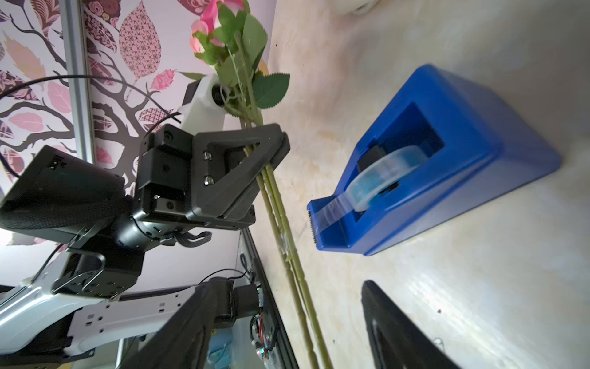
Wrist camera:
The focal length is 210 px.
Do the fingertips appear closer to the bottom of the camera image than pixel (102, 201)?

yes

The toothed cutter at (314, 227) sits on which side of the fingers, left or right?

right

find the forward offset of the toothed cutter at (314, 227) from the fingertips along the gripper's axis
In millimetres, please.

92 mm

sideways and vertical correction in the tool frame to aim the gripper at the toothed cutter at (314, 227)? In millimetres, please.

right: 23 mm and down: 38 mm

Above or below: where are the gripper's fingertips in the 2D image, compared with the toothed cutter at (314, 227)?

below

